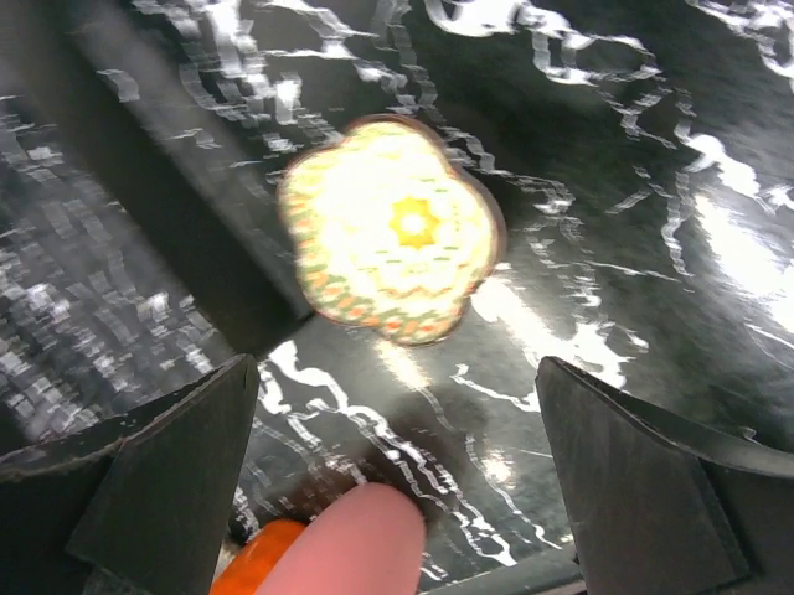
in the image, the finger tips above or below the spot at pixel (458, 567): above
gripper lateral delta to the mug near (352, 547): left 2.6 centimetres
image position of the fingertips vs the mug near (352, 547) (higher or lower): higher
